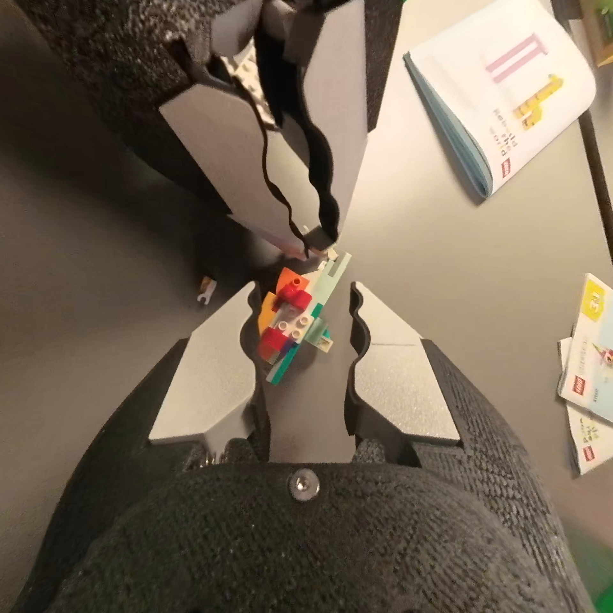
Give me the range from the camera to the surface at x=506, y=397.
It's about 219 millimeters away.
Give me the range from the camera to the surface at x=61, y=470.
It's about 124 millimeters away.
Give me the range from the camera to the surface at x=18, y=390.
It's about 120 millimeters away.
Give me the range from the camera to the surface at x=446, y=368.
It's about 80 millimeters away.
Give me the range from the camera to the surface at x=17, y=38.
It's about 122 millimeters away.
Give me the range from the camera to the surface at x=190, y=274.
It's about 144 millimeters away.
